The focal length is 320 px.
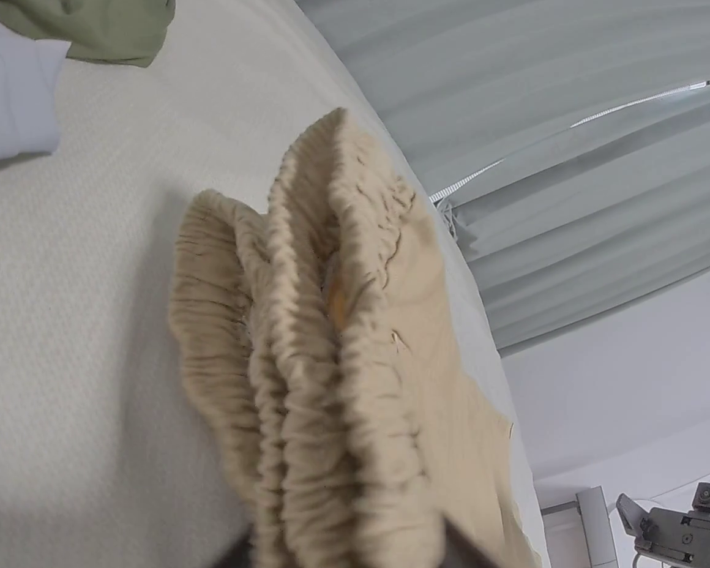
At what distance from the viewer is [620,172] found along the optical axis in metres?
1.116

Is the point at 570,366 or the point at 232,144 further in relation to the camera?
the point at 570,366

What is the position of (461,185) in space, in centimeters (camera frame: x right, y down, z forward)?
(43.5, -41.2, 127.6)

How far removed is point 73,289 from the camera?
0.060 m

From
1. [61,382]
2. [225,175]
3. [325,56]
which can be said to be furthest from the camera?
[325,56]

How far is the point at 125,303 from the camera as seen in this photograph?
0.071 meters

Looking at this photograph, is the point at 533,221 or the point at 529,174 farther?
the point at 533,221

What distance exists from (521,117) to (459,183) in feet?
1.146

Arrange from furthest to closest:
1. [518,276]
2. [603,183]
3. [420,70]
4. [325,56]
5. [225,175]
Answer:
[518,276] → [603,183] → [420,70] → [325,56] → [225,175]

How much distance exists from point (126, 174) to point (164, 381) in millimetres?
68

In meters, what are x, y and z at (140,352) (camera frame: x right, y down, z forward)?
(-0.054, 0.016, 0.069)

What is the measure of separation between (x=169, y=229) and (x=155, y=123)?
0.051 metres

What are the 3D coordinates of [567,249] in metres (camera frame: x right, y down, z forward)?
(1.091, -0.213, 1.484)

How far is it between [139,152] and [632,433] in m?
2.421

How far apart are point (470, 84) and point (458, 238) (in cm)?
66.6

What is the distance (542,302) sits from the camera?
5.657ft

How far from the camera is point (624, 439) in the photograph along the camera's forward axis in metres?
1.450

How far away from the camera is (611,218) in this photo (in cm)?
131.8

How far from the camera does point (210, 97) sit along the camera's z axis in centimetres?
15.1

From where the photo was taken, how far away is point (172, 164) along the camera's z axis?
0.354ft

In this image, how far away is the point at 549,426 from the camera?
1699 millimetres

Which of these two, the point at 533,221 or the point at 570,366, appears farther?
the point at 570,366

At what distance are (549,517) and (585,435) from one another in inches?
29.18
